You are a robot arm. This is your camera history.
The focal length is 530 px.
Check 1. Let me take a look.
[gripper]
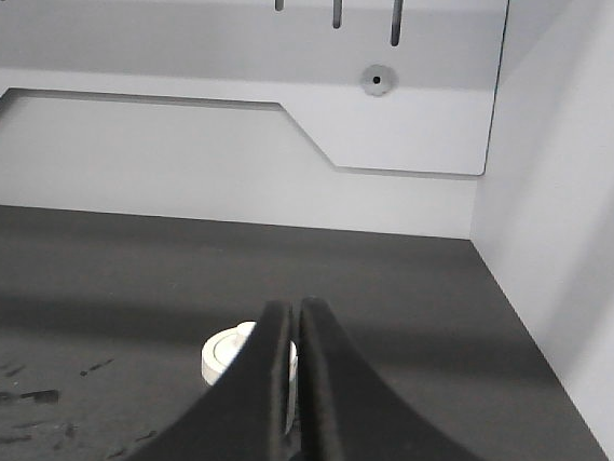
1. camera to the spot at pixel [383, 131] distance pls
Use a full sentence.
Looking through the camera, the spot at pixel [383, 131] is about 36.3 inches away.
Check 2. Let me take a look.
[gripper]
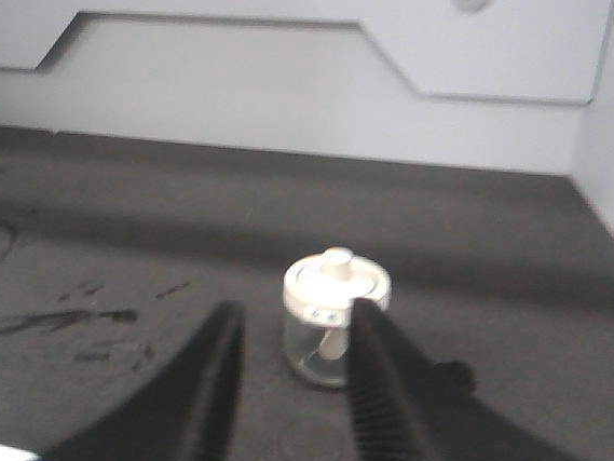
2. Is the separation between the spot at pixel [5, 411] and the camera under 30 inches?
yes
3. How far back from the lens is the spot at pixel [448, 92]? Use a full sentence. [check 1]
The spot at pixel [448, 92] has a depth from the camera of 35.0 inches.
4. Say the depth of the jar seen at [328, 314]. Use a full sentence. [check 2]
The depth of the jar seen at [328, 314] is 15.4 inches.
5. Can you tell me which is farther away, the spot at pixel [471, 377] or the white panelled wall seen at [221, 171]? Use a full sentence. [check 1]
Of the spot at pixel [471, 377] and the white panelled wall seen at [221, 171], the camera is farther from the white panelled wall seen at [221, 171].
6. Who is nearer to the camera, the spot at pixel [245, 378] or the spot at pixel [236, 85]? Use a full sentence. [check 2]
Of the spot at pixel [245, 378] and the spot at pixel [236, 85], the lower depth value goes to the spot at pixel [245, 378].
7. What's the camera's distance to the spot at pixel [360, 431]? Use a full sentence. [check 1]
The camera sees the spot at pixel [360, 431] at a depth of 2.8 inches.
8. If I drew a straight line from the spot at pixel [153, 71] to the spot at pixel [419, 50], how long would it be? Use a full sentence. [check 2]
The spot at pixel [419, 50] lies at a distance from the spot at pixel [153, 71] of about 19.0 inches.
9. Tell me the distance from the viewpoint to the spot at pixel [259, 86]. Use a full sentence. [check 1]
The distance from the camera to the spot at pixel [259, 86] is 36.0 inches.
